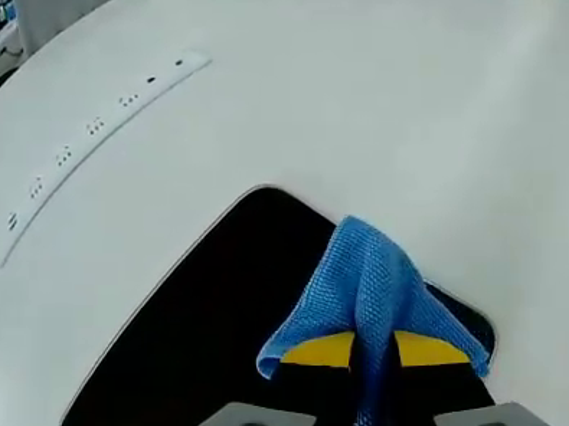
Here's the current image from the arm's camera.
Tell me the distance from the viewpoint to point (471, 288). Give it in centimetres. A rough figure will do. Tell me briefly.
Point (471, 288) sits about 14 cm away.
is the blue waffle-weave cleaning cloth at (370, 323) more distant from the lens than point (272, 0)
(Y/N)
N
Which object has the greater depth, point (378, 282) or point (559, 101)? Tell me briefly.
Point (559, 101).
whats closer to the camera point (392, 292) or point (484, 210)
Tell me briefly.
Closer: point (392, 292)
